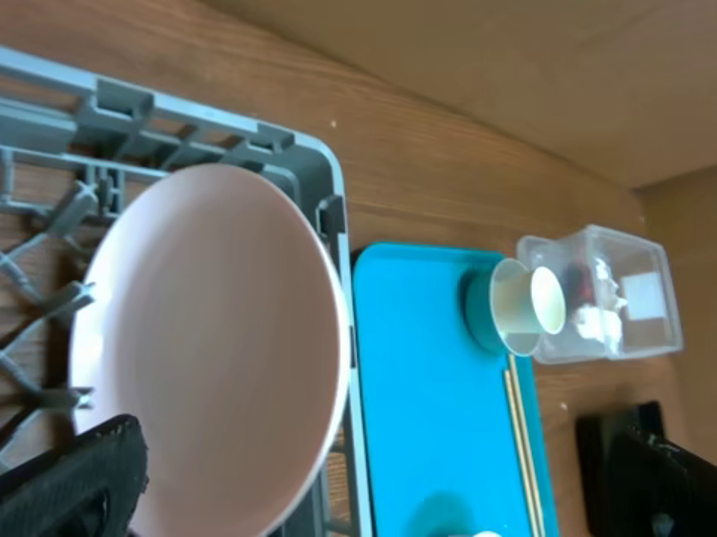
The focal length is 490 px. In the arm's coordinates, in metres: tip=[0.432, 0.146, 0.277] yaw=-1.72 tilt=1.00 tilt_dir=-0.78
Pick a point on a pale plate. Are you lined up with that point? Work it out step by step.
Pale plate: at (212, 336)
Going straight down, the gripper lands at: (62, 419)
Gap right in the picture ≈ 0.037 m
Gap up in the picture ≈ 0.042 m
Picture right, in the arm's axes = (cos(yaw), sin(yaw)) = (cos(-1.72), sin(-1.72)) = (-0.149, -0.989)
Picture up, in the arm's axes = (-sin(yaw), cos(yaw)) = (0.989, -0.149)
Move = gap right * picture right + gap up * picture up = 0.037 * (-0.149, -0.989) + 0.042 * (0.989, -0.149) = (0.036, -0.043) m
New position = tip + move = (0.432, 0.146) + (0.036, -0.043) = (0.468, 0.103) m
Length of the move = sqrt(0.036^2 + (-0.043)^2) = 0.056 m
Lined up (within 0.02 m)? 0.056 >= 0.02, so no
